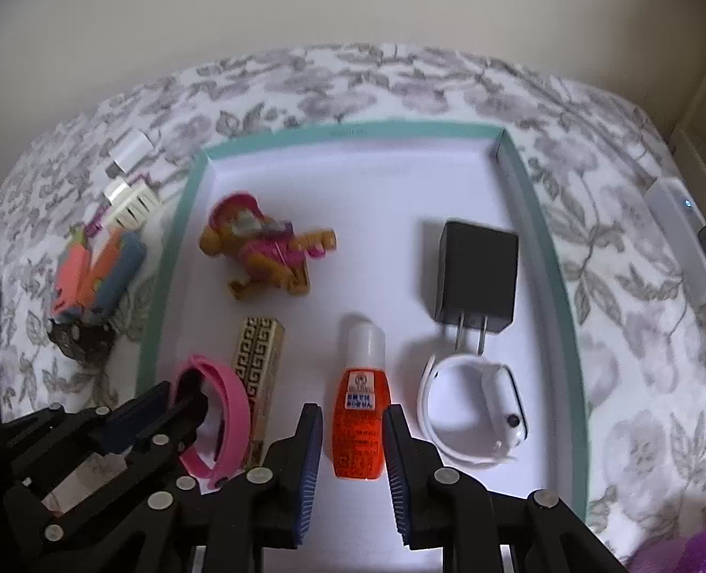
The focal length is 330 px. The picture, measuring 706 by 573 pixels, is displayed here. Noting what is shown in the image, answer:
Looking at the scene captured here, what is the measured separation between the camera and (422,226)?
20.4 centimetres

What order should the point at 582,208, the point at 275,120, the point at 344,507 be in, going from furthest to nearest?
the point at 275,120 > the point at 582,208 > the point at 344,507

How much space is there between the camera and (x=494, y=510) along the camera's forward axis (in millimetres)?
60

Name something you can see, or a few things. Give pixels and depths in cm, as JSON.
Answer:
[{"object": "orange bottle", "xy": [362, 421], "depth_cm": 13.7}, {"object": "white watch", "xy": [472, 410], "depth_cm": 15.2}]

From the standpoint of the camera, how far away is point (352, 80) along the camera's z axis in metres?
0.296

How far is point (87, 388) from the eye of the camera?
180 mm

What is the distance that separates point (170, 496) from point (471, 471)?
13.8 centimetres

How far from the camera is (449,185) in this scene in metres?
0.217

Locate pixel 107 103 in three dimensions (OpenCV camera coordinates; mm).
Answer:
(-443, -356, 412)

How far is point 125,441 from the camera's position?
112mm

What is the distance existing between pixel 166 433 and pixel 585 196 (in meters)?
0.316

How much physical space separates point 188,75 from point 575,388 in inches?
22.04

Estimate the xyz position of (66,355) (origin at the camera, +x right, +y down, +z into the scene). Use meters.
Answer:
(-0.208, 0.042, 0.168)

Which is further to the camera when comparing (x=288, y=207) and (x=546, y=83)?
(x=546, y=83)

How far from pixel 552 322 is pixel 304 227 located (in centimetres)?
16.1

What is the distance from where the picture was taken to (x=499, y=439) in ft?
0.425

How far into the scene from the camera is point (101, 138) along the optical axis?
1.126 feet

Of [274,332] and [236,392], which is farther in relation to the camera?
[274,332]
